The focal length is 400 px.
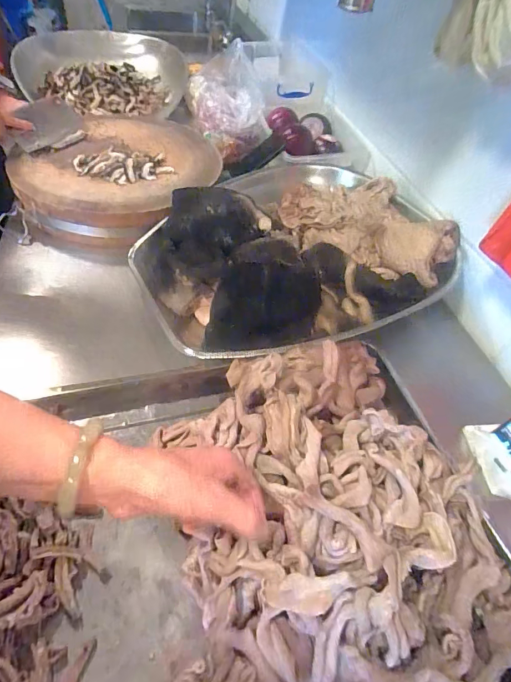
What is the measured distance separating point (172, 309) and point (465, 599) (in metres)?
0.470

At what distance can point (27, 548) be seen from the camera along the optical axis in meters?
0.432

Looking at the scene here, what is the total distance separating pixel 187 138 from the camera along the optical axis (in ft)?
3.015

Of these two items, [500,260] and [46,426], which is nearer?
[46,426]

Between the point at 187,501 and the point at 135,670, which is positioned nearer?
the point at 187,501

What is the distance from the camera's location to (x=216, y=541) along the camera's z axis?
1.350ft

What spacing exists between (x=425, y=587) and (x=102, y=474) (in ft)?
1.087

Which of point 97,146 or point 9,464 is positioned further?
point 97,146

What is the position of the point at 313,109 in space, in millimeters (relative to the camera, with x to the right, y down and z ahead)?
(160, -645, 1031)

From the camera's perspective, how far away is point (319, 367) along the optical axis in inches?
20.53

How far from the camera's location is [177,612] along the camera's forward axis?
430mm

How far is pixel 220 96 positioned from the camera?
1.039m

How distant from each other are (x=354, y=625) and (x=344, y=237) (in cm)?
54.8

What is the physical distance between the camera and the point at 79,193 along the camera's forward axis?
2.385ft

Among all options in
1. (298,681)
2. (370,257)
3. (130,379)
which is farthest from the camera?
(370,257)

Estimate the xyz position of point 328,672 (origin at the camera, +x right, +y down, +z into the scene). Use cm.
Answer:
(5.5, 25.0, 34.5)

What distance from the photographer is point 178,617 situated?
428mm

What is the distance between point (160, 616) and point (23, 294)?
0.528 metres

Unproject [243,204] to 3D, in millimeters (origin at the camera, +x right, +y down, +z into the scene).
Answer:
(-22, -243, 672)

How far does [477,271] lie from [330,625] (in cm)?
54.6

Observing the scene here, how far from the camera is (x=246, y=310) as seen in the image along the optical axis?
1.978 ft

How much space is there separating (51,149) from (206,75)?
1.981ft

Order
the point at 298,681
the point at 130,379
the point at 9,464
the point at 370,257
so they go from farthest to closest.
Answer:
the point at 370,257, the point at 130,379, the point at 298,681, the point at 9,464
